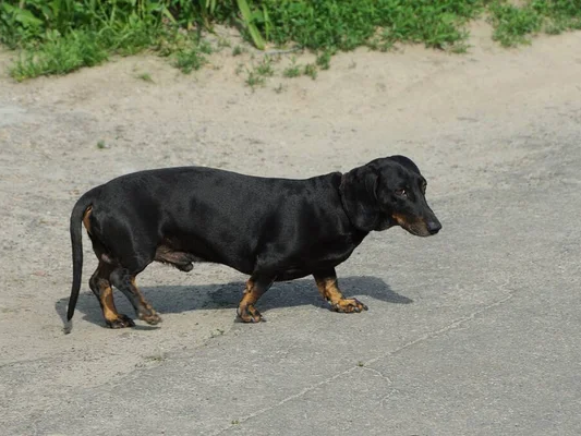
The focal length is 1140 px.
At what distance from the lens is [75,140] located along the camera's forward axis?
31.6 ft

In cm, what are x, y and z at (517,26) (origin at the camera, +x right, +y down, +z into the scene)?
(238, -201, 1191)

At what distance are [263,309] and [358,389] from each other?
4.69 ft

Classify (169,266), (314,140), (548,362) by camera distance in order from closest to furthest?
(548,362) → (169,266) → (314,140)

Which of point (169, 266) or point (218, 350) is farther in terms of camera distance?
point (169, 266)

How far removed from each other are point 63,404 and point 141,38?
6.30 m

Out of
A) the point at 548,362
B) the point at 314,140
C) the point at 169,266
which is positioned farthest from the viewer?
the point at 314,140

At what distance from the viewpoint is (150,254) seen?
6.31m

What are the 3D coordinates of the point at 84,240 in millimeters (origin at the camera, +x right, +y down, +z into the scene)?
(-1456, 158, 8020)

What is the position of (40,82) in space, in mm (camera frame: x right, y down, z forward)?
(-2338, -1271, 10627)

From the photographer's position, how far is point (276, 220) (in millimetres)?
6363

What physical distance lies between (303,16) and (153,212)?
5531mm

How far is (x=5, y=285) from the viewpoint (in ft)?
23.4

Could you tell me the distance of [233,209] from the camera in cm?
639

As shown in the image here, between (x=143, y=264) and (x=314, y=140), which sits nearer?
(x=143, y=264)

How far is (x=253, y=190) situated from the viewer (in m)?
6.45

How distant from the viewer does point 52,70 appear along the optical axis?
10.7 m

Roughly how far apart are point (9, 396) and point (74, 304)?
943mm

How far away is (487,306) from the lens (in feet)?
21.8

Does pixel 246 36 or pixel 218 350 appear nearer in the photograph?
pixel 218 350

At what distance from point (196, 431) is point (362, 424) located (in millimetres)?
745

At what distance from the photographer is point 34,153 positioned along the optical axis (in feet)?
30.5

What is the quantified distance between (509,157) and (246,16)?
3.24m
